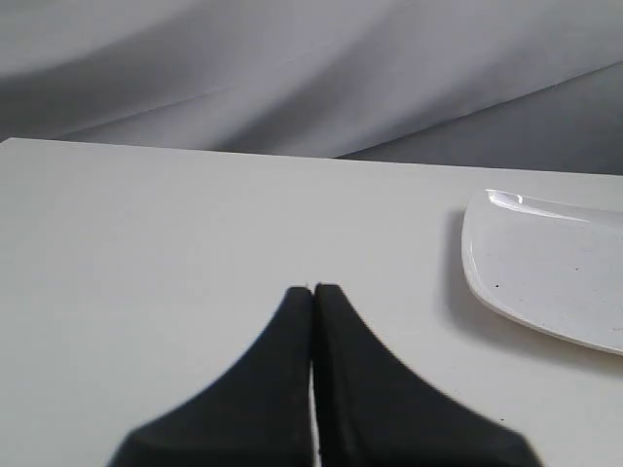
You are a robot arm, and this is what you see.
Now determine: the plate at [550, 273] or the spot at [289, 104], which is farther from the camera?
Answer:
spot at [289, 104]
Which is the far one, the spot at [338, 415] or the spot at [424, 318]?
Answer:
spot at [424, 318]
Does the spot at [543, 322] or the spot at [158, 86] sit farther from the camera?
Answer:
spot at [158, 86]
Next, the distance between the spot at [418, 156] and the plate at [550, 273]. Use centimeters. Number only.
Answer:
45.3
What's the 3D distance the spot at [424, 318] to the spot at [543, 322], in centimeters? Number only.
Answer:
9.3
